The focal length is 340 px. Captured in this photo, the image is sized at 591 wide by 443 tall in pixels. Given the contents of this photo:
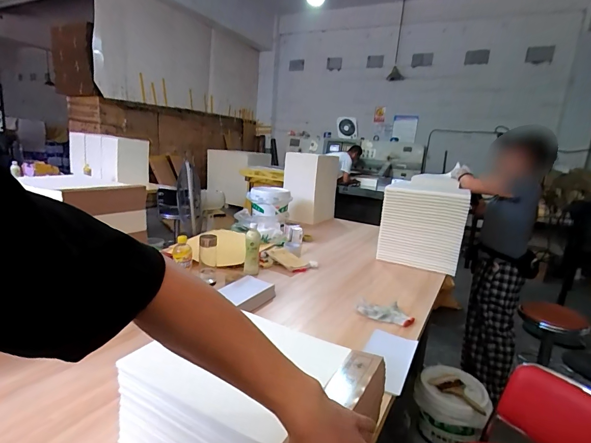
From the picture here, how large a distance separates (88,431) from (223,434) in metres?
0.35

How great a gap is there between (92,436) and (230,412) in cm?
34.6

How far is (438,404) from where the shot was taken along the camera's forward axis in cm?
123.7

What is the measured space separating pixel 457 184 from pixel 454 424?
114.4 centimetres

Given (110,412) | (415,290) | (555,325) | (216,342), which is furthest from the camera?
(555,325)

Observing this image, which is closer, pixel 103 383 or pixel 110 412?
pixel 110 412

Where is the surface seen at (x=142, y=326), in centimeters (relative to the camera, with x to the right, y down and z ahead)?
(-16.4, 11.2, 36.0)

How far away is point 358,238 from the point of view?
6.939 ft

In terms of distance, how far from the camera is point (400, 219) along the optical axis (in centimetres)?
164.9

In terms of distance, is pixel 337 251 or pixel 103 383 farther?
pixel 337 251

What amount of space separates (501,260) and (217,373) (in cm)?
184.3

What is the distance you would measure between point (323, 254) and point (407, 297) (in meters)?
0.58

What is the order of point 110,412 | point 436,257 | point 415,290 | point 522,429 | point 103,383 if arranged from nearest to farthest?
1. point 110,412
2. point 103,383
3. point 522,429
4. point 415,290
5. point 436,257

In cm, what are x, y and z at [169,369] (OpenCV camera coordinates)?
(-20.1, 23.6, 53.8)

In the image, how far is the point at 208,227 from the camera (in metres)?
2.14

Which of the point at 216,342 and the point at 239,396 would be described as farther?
the point at 239,396

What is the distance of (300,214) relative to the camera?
228.0cm

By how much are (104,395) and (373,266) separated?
4.019 ft

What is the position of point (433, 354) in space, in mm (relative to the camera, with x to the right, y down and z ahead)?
(973, 937, 2381)

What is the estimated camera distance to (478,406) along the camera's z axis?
46.73 inches

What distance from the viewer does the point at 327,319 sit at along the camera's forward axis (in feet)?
3.67

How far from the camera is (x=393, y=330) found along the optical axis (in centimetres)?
105.6

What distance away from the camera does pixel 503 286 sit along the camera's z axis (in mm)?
1782
